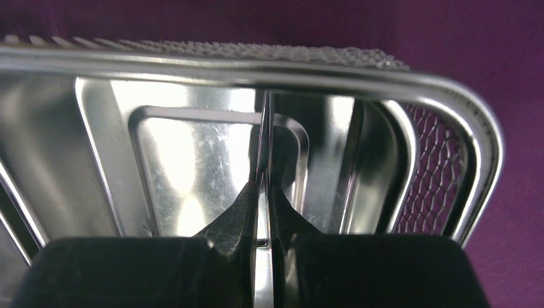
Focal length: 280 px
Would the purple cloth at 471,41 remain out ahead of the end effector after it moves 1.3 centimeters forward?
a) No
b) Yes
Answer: b) Yes
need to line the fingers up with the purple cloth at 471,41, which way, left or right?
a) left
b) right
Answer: b) right
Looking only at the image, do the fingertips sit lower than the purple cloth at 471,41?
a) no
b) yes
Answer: b) yes
